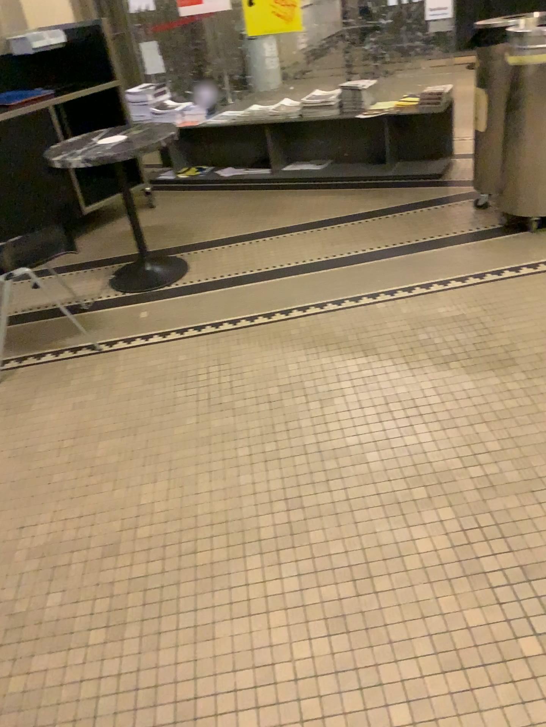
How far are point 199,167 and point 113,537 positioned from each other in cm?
367

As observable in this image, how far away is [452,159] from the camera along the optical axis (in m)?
4.10

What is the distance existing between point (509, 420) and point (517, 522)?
1.40 ft

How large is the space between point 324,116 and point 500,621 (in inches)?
140

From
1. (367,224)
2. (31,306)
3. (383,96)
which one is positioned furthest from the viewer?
(383,96)

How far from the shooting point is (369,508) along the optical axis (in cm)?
169

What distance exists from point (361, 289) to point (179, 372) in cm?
95

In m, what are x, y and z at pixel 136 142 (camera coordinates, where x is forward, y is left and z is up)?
(2.97, 0.67, 1.05)

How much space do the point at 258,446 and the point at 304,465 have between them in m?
0.19

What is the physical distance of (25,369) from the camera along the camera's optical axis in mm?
2658

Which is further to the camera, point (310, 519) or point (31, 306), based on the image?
point (31, 306)

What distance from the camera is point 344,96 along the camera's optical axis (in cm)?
414

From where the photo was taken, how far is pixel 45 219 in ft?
12.0

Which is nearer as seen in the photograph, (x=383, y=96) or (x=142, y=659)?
(x=142, y=659)

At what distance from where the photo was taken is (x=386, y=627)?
4.52 ft

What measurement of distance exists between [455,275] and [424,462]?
1.25 meters

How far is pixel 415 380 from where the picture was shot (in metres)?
2.16

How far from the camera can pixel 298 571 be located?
1.55m

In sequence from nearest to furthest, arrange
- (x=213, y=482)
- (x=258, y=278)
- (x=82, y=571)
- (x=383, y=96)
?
(x=82, y=571) < (x=213, y=482) < (x=258, y=278) < (x=383, y=96)

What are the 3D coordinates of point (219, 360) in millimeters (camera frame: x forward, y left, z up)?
(2459, 215, -20)

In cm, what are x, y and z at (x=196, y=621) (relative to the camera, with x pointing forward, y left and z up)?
(147, 18, -65)

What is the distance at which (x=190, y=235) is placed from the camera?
3.71 m

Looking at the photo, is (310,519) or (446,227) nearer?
(310,519)
